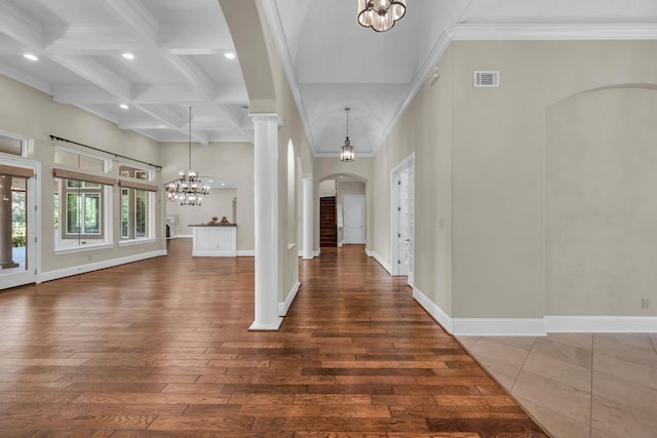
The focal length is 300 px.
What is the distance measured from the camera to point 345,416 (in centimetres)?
209

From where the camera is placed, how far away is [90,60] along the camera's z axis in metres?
5.31

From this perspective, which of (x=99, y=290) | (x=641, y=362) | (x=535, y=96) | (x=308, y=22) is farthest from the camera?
(x=99, y=290)

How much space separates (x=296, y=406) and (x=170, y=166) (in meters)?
10.0

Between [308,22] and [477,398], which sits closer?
[477,398]

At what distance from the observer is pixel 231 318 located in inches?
160

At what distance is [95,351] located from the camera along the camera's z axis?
3104mm

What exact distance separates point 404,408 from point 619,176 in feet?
12.2

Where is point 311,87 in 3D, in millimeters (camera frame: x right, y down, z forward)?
(-303, -2353, 5426)

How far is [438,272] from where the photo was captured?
391 centimetres

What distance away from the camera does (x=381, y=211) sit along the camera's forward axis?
27.8ft

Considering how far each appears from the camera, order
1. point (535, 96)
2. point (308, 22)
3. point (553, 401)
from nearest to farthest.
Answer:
point (553, 401) < point (535, 96) < point (308, 22)

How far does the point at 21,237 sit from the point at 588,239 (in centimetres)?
947

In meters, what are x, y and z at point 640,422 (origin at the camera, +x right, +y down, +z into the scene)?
(2.10, 1.37, 2.04)

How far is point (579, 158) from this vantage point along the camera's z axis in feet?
11.7

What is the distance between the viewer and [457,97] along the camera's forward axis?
11.3 feet

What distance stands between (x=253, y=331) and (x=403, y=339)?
1.75m

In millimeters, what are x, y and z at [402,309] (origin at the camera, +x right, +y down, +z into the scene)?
(1092, 1325, 4445)

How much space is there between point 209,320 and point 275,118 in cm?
273

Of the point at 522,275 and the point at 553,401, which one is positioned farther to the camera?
the point at 522,275

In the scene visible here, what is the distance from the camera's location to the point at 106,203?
825 cm

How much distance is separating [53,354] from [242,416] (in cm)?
234

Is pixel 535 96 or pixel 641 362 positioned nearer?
pixel 641 362
